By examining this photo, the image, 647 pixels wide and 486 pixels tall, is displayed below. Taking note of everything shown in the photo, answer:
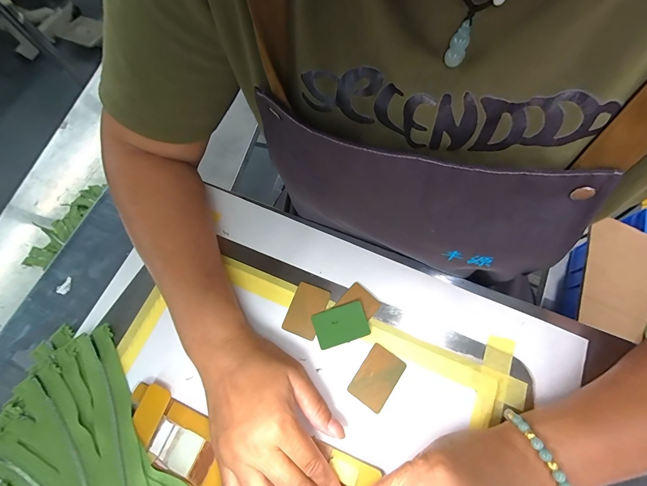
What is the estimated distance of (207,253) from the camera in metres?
0.291

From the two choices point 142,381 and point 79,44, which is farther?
point 79,44

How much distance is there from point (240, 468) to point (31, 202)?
0.826 m

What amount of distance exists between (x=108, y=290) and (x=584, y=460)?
444mm

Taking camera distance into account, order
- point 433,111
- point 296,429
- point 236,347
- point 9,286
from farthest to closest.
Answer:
point 9,286 → point 236,347 → point 296,429 → point 433,111

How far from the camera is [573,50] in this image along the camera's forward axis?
5.78 inches

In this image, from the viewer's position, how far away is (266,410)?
228mm

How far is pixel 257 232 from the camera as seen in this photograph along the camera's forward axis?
348mm

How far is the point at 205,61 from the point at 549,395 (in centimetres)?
40.4

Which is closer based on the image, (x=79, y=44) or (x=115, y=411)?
(x=115, y=411)

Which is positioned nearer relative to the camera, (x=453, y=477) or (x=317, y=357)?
(x=453, y=477)

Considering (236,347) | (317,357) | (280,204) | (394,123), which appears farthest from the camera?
(280,204)

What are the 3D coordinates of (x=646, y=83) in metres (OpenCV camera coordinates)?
(0.165, -0.082, 0.152)

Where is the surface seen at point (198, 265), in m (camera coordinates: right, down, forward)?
(-0.117, 0.021, 0.278)

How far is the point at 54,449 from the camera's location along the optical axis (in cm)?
26.4

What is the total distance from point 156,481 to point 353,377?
0.605 ft

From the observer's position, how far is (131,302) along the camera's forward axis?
12.54 inches

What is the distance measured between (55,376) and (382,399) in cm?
31.7

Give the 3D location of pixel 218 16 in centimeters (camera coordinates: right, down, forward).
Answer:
(-6.9, -14.9, 19.6)

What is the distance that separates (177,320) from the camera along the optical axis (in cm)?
26.3

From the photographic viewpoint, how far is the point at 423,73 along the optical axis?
0.171 m

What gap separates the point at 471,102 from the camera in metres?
0.168

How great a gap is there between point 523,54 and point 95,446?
1.396ft
